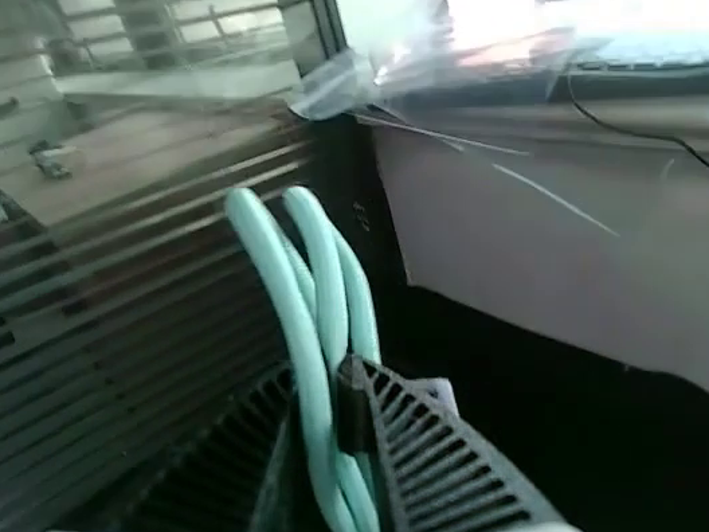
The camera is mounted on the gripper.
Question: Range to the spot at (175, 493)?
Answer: 9.1 centimeters, roughly.

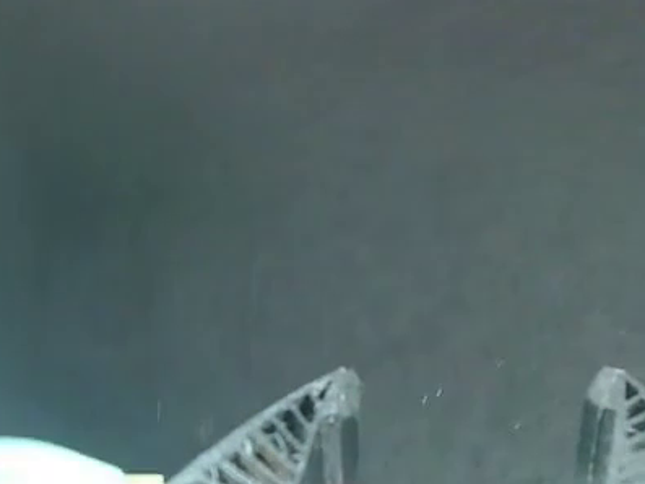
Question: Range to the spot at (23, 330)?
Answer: 34.8 centimeters, roughly.

